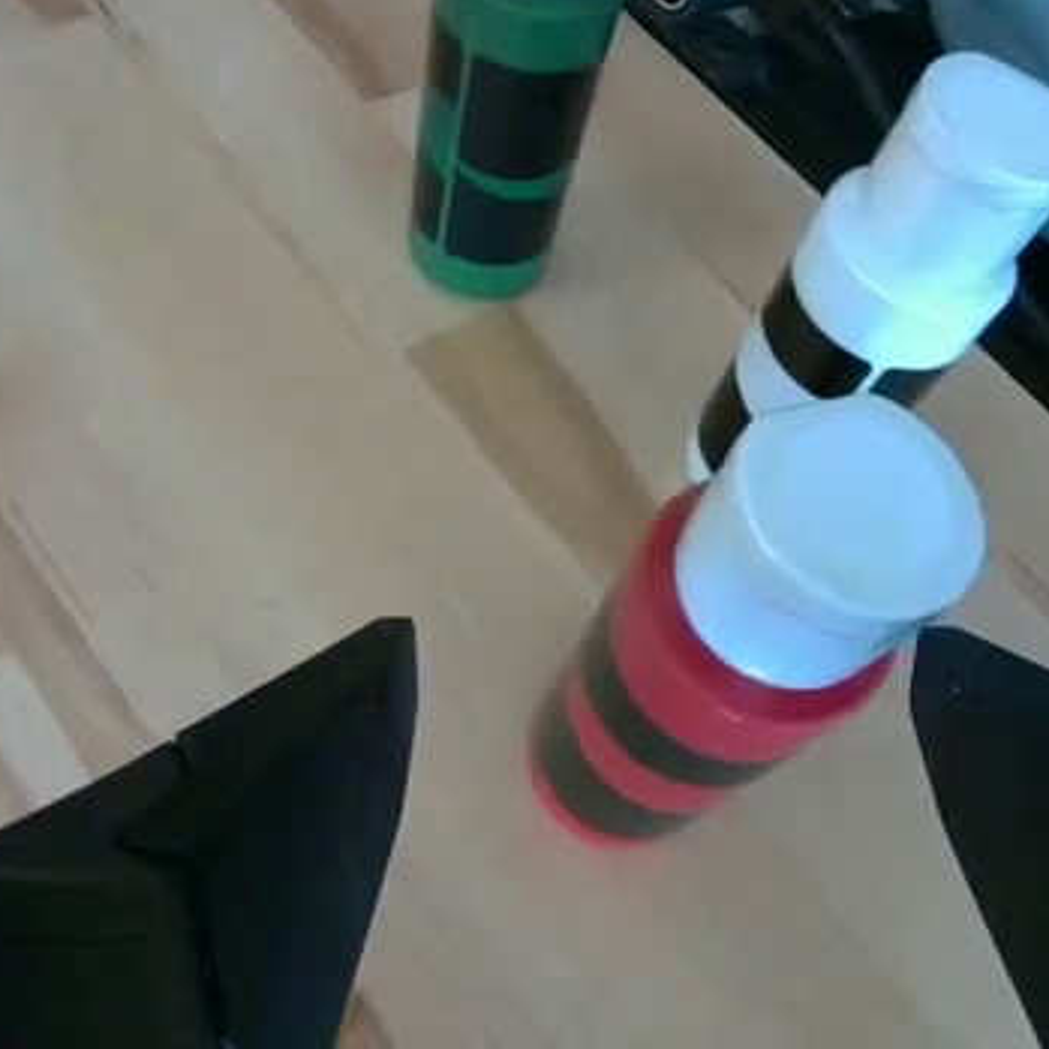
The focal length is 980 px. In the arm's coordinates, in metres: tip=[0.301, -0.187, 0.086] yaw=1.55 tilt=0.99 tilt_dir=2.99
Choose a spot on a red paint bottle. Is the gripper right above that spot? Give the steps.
Red paint bottle: at (746, 644)
Where the gripper would land: (675, 685)
Offset right in the image ≈ 0.005 m
Offset up in the image ≈ 0.001 m
Image right, in the arm's axes = (cos(yaw), sin(yaw)) = (cos(1.55), sin(1.55)) = (0.021, 1.000)
Image up, in the arm's axes = (-sin(yaw), cos(yaw)) = (-1.000, 0.021)
Move = offset right × image right + offset up × image up = 0.005 × (0.021, 1.000) + 0.001 × (-1.000, 0.021) = (-0.001, 0.005) m
Goal = tip + move = (0.301, -0.187) + (-0.001, 0.005) = (0.300, -0.182) m
Length of the move = √((-0.001)² + 0.005²) = 0.005 m
Lined up (within 0.02 m)? 0.005 < 0.02, so yes
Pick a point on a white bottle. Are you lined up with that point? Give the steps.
White bottle: at (897, 253)
Where the gripper would land: (675, 685)
Offset right in the image ≈ 0.035 m
Offset up in the image ≈ 0.068 m
Image right, in the arm's axes = (cos(yaw), sin(yaw)) = (cos(1.55), sin(1.55)) = (0.021, 1.000)
Image up, in the arm's axes = (-sin(yaw), cos(yaw)) = (-1.000, 0.021)
Move = offset right × image right + offset up × image up = 0.035 × (0.021, 1.000) + 0.068 × (-1.000, 0.021) = (-0.067, 0.036) m
Goal = tip + move = (0.301, -0.187) + (-0.067, 0.036) = (0.234, -0.151) m
Length of the move = √((-0.067)² + 0.036²) = 0.076 m
Lined up (within 0.02 m)? 0.076 ≥ 0.02, so no
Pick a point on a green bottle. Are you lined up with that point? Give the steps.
Green bottle: at (509, 118)
Where the gripper would land: (675, 685)
Offset right in the image ≈ -0.023 m
Offset up in the image ≈ 0.118 m
Image right, in the arm's axes = (cos(yaw), sin(yaw)) = (cos(1.55), sin(1.55)) = (0.021, 1.000)
Image up, in the arm's axes = (-sin(yaw), cos(yaw)) = (-1.000, 0.021)
Move = offset right × image right + offset up × image up = -0.023 × (0.021, 1.000) + 0.118 × (-1.000, 0.021) = (-0.118, -0.021) m
Goal = tip + move = (0.301, -0.187) + (-0.118, -0.021) = (0.183, -0.208) m
Length of the move = √((-0.118)² + (-0.021)²) = 0.120 m
Lined up (within 0.02 m)? 0.120 ≥ 0.02, so no
